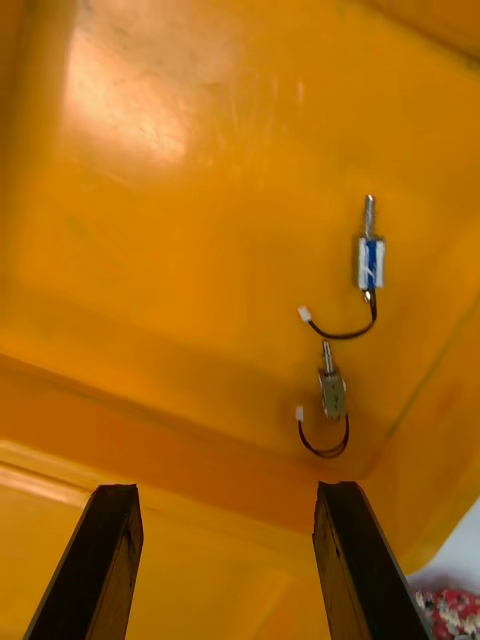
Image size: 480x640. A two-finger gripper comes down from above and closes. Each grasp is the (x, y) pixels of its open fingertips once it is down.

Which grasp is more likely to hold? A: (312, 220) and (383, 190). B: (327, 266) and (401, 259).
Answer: B

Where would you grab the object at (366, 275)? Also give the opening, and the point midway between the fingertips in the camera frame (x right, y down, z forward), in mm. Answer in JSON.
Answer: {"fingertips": [[334, 271], [393, 268]], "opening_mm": 36, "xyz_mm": [82, -24, 240]}

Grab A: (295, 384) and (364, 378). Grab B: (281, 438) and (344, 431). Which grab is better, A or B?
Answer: A

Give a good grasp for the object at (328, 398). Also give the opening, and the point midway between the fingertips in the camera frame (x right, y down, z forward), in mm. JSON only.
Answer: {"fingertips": [[301, 381], [358, 372]], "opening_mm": 38, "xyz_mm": [67, 45, 263]}

